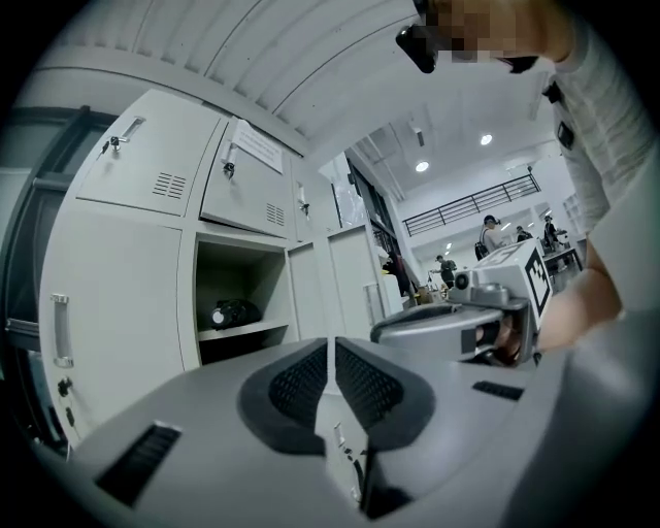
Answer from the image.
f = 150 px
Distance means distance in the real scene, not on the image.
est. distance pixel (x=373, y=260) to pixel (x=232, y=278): 627mm
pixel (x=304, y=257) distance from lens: 435mm
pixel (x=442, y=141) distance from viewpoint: 3096mm
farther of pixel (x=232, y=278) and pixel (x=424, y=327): pixel (x=232, y=278)
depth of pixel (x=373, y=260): 353mm
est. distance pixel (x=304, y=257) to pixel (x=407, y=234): 5413mm
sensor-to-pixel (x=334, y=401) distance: 360mm
